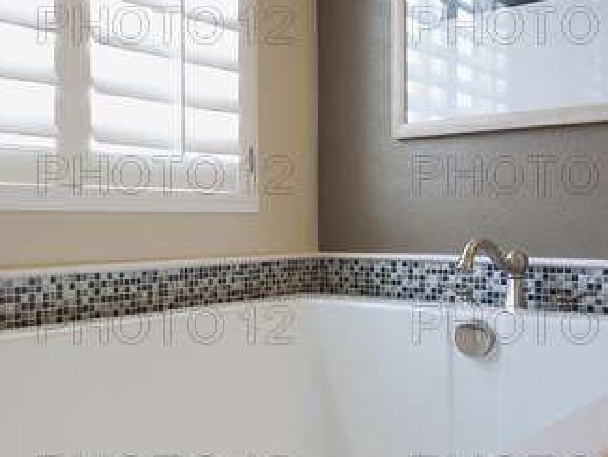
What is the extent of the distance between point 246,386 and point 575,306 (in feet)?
2.62

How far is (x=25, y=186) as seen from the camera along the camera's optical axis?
1548mm

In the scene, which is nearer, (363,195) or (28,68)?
(28,68)

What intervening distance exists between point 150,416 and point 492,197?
1.03m

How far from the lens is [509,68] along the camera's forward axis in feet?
6.47

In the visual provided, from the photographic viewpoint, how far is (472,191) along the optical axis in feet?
6.72

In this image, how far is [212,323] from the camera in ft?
5.57

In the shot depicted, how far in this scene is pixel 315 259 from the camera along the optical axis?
2.33 meters

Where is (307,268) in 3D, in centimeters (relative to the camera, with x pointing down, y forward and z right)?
(12, 230, 1)

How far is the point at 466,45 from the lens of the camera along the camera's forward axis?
205 centimetres

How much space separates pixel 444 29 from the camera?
209cm

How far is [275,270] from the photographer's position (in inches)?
85.4

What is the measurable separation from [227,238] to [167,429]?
24.6 inches

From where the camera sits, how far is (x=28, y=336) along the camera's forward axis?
135cm

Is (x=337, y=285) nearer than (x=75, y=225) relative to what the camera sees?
No

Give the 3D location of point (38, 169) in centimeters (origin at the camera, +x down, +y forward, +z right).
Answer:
(-13, 158, -57)

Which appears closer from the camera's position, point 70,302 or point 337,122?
point 70,302

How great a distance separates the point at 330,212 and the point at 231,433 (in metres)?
0.86

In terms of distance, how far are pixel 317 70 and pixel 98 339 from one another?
1226 mm

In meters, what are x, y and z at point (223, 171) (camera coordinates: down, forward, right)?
(-0.15, 2.02, -0.22)

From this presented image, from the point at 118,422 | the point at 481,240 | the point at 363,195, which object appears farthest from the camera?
the point at 363,195

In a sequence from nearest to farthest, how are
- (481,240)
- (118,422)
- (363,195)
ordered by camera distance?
(118,422) → (481,240) → (363,195)

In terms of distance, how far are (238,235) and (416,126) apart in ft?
1.86
